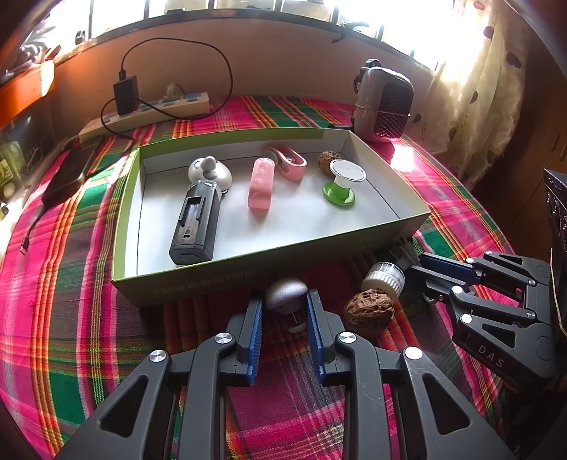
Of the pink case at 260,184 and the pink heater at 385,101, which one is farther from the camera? the pink heater
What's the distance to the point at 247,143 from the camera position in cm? around 20.9 cm
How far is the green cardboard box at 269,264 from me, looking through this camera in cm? around 12.3 cm
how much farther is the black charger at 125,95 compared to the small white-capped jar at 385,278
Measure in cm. around 11.1 cm
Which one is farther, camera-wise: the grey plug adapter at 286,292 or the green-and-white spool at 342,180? the green-and-white spool
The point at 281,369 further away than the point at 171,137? no
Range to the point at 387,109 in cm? around 26.3 cm
